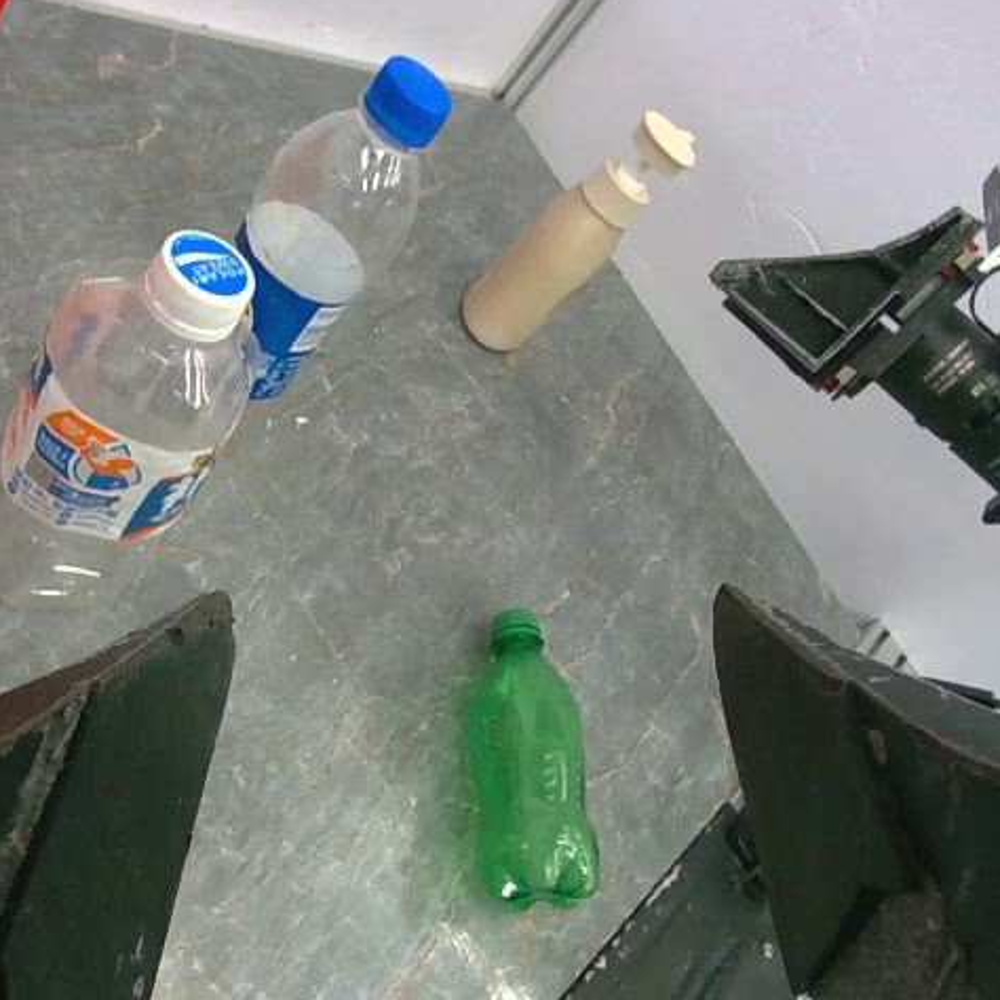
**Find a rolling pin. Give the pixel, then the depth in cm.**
I can't tell, because I don't see any rolling pin.

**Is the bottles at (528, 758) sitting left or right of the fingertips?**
right

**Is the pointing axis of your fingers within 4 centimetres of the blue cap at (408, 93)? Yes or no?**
yes

